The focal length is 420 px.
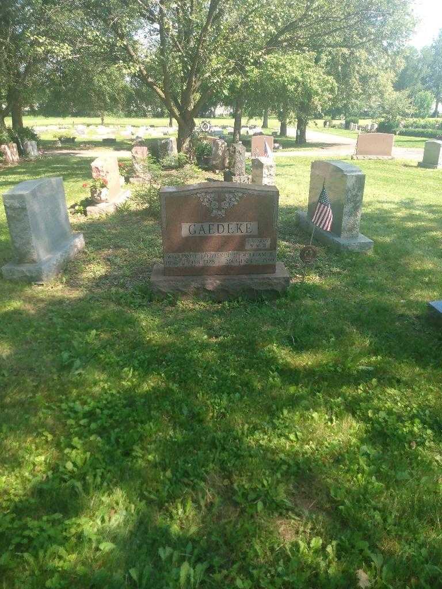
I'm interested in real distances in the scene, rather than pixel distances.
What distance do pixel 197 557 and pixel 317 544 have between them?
648 millimetres

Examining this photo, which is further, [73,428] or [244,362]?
[244,362]

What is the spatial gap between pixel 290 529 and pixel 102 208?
849 cm

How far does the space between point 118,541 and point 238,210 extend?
156 inches

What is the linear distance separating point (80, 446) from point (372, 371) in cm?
255

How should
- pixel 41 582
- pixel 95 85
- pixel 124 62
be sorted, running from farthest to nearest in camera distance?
pixel 95 85
pixel 124 62
pixel 41 582

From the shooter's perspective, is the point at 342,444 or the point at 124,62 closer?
the point at 342,444

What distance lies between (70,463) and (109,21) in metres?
14.7

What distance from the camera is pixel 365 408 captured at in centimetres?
334

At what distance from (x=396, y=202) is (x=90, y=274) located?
8.90 metres

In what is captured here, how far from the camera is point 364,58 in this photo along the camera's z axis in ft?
91.7

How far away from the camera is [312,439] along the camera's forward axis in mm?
3039

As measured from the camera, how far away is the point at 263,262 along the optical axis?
5547mm

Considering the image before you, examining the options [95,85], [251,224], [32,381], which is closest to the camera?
[32,381]

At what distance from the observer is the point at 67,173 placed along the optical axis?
15.6m

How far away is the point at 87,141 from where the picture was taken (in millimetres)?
32062

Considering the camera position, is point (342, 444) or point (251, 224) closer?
point (342, 444)

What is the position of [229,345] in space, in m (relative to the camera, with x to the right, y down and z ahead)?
(0.08, 0.52, 4.27)

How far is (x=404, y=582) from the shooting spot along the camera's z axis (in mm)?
2133

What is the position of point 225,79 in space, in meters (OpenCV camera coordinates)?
(0.18, -7.73, 15.14)

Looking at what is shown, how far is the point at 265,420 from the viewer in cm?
319

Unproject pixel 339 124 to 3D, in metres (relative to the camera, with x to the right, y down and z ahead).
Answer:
(18.47, -26.55, 65.88)

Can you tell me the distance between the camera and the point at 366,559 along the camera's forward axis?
224cm
